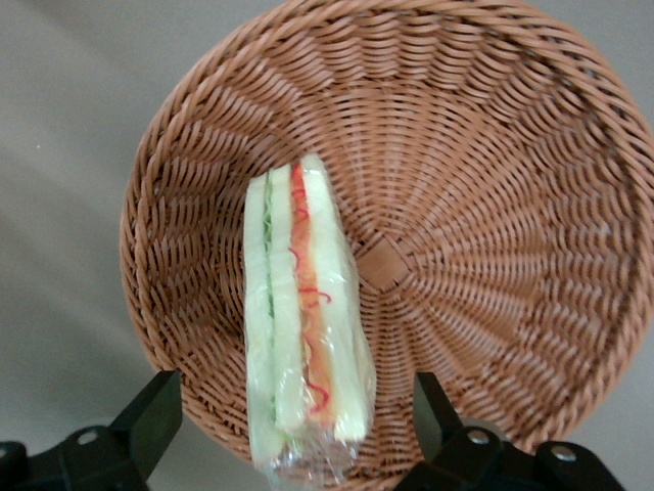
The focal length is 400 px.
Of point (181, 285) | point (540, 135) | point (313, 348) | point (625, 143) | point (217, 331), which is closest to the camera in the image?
point (313, 348)

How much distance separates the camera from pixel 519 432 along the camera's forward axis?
0.802ft

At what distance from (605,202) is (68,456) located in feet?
0.84

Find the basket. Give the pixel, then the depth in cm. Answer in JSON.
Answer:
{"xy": [489, 184], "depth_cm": 23.7}

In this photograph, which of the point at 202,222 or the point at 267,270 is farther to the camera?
the point at 202,222

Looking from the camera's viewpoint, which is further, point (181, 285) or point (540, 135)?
point (181, 285)

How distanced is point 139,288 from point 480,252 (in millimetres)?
204

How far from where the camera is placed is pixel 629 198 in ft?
0.68

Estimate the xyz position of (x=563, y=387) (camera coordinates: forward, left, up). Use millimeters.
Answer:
(238, -142, -82)

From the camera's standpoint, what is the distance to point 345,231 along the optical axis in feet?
0.81

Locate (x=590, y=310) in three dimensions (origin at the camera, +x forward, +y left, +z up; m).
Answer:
(0.234, -0.155, -0.035)

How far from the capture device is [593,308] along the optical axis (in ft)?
0.76

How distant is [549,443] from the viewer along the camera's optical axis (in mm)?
102

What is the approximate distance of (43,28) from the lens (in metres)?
0.23

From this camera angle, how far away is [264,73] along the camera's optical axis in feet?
0.67

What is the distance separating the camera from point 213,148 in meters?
0.22

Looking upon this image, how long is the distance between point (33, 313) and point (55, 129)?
0.13 metres

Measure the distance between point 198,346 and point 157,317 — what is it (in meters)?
0.03
